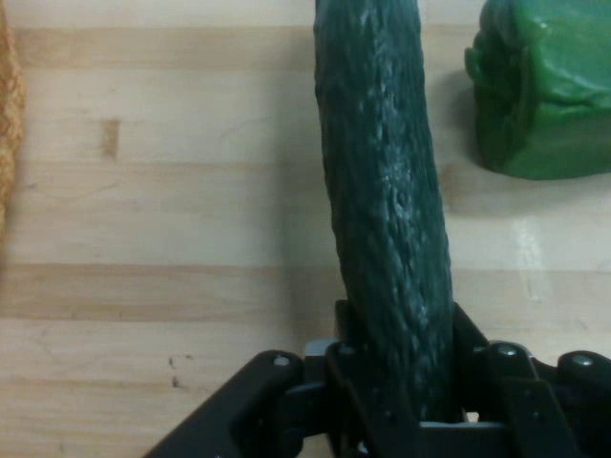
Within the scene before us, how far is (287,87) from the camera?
264 millimetres

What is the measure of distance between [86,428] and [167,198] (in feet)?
0.320

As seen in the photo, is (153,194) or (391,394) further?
(153,194)

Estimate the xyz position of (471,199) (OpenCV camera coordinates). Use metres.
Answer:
(0.069, -0.012, 0.243)

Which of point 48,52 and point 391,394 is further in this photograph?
point 48,52

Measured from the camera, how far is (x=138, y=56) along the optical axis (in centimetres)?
27.3

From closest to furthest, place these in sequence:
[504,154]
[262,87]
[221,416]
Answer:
[221,416] < [504,154] < [262,87]

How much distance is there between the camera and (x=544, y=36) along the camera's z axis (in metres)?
0.193

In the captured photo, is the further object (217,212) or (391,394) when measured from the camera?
(217,212)

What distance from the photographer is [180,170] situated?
255mm

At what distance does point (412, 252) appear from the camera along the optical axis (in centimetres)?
14.8

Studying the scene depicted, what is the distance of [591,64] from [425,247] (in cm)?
9.4

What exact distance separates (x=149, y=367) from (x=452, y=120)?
16.5 cm

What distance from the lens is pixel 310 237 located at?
0.243 metres

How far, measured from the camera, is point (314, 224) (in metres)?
0.245

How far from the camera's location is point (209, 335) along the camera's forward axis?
0.234 m

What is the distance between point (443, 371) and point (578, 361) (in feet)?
0.103

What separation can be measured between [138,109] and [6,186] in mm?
65

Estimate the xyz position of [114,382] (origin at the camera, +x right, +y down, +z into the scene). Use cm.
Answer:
(-7.6, 6.1, 23.1)

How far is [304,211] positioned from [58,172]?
11.0 centimetres

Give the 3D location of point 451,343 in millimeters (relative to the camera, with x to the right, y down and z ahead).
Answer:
(37, 30, 150)

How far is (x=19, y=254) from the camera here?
0.247 metres

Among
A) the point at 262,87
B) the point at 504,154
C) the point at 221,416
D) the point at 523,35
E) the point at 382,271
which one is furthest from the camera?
the point at 262,87
